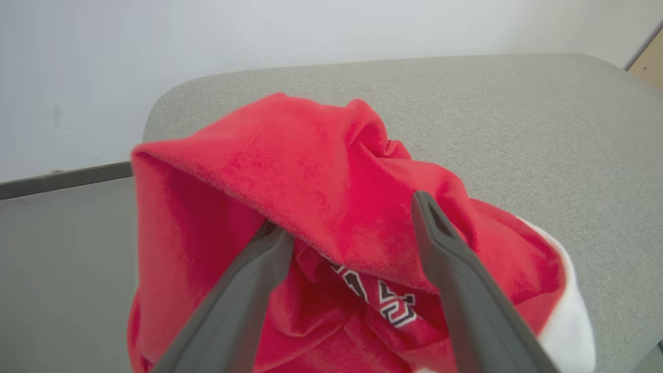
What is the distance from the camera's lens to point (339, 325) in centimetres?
12.3

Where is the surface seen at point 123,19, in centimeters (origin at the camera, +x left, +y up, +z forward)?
(35.3, 28.3, 50.9)

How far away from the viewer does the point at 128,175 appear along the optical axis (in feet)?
2.36

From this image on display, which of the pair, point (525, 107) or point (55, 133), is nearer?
point (525, 107)

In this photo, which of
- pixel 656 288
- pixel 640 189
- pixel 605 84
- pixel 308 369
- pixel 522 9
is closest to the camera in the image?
pixel 308 369

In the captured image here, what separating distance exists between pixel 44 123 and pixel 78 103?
8.5cm

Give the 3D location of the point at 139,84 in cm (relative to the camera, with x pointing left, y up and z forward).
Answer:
(37.8, 20.0, 58.6)

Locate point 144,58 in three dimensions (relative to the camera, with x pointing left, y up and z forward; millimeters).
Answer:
(348, 238, 559)

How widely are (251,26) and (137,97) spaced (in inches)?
10.78

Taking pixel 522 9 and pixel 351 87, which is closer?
pixel 351 87

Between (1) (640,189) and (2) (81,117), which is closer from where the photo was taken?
(1) (640,189)

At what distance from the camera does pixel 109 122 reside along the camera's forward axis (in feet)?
2.02

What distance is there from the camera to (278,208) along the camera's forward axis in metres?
0.09

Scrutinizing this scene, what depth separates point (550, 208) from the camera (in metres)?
0.28

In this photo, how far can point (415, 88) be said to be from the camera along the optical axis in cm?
43.0

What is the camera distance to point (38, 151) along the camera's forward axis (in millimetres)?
608

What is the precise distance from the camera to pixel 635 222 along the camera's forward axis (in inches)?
10.97

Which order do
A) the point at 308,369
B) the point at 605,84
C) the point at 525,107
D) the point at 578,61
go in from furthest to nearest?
the point at 578,61 → the point at 605,84 → the point at 525,107 → the point at 308,369

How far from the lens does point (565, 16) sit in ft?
2.50

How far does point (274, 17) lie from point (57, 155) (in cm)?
55.1

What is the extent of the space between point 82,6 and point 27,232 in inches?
21.07

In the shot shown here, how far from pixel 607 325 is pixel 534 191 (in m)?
0.14

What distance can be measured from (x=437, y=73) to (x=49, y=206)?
3.022ft
